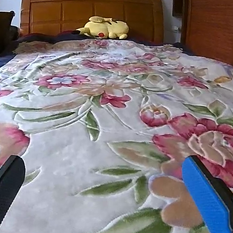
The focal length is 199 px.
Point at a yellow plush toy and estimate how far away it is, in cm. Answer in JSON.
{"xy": [105, 28], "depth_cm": 155.7}
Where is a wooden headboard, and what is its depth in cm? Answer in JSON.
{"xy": [92, 14], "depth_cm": 169.5}
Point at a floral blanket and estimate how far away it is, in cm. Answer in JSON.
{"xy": [95, 145], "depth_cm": 35.1}
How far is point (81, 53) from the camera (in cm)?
123.8
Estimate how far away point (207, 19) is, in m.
1.222
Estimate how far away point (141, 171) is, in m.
0.288
